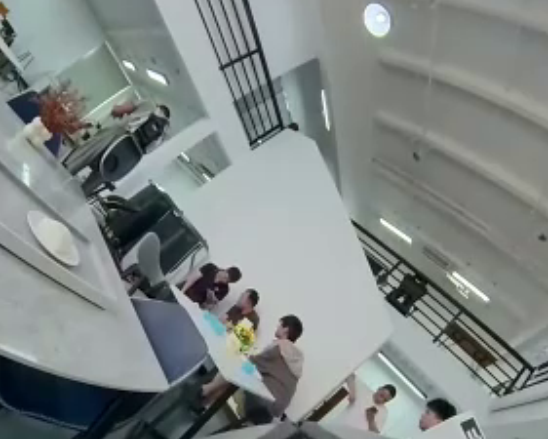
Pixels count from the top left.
How far does the camera sit from the spot at (149, 61) in m? Format: JSON
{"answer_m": 5.03}

The spot at (344, 6) — depth in m? Format: JSON
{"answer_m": 4.70}

Does the spot at (537, 377) or the spot at (299, 82) sit farther from the camera? Format: JSON
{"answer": "spot at (299, 82)"}

